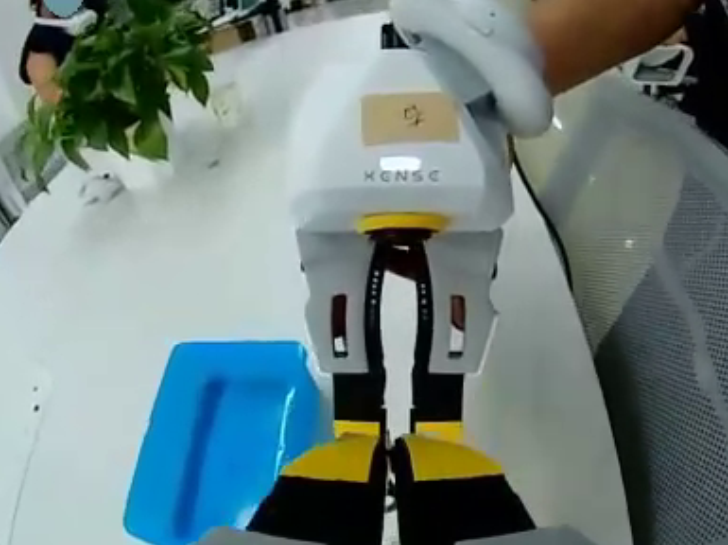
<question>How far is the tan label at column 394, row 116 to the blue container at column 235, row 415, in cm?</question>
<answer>28.8 cm</answer>
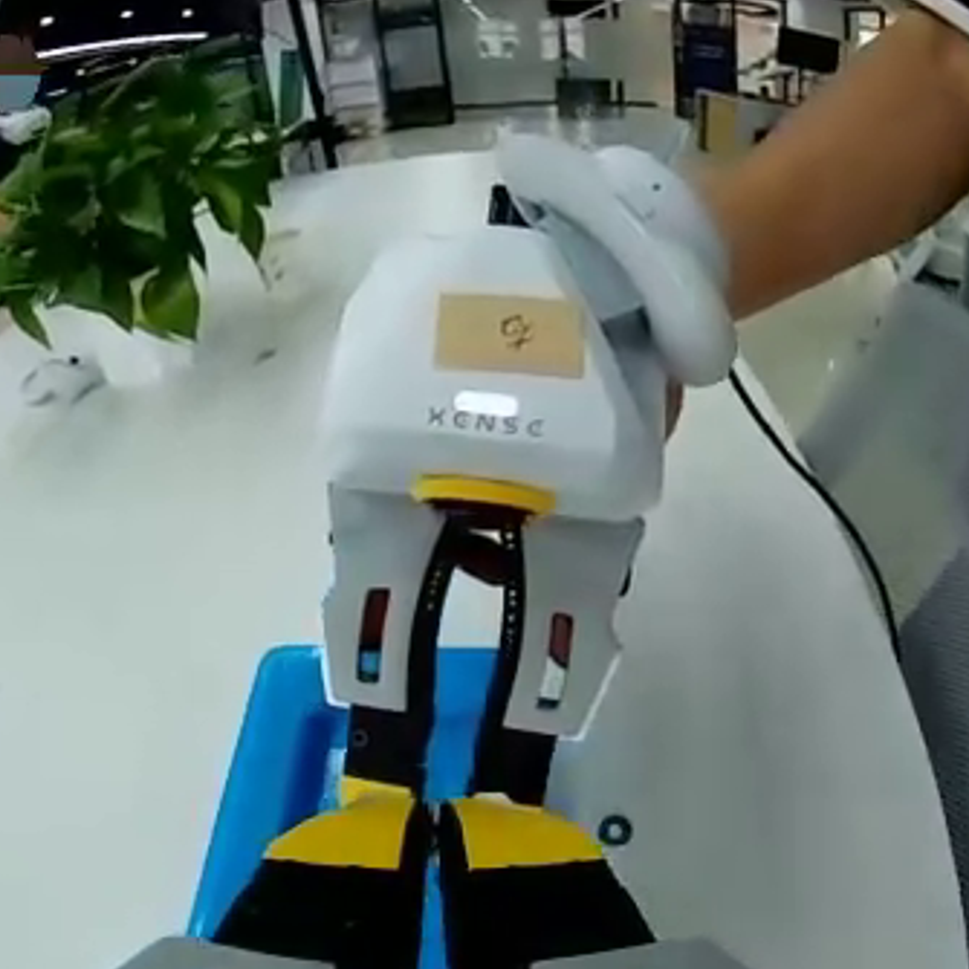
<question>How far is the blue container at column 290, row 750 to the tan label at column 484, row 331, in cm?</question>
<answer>23.8 cm</answer>
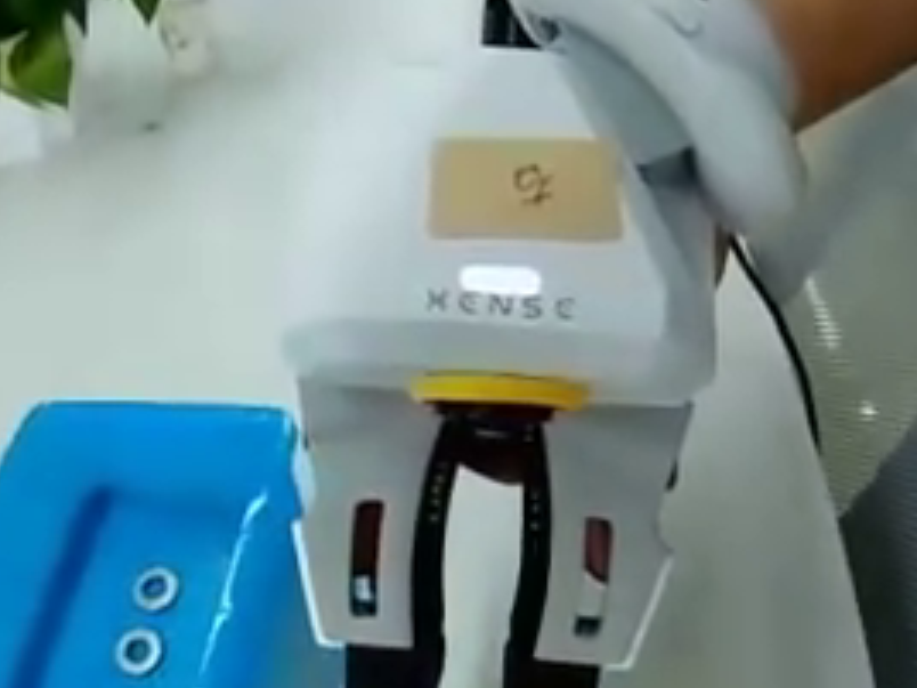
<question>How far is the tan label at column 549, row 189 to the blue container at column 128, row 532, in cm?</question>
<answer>25.4 cm</answer>
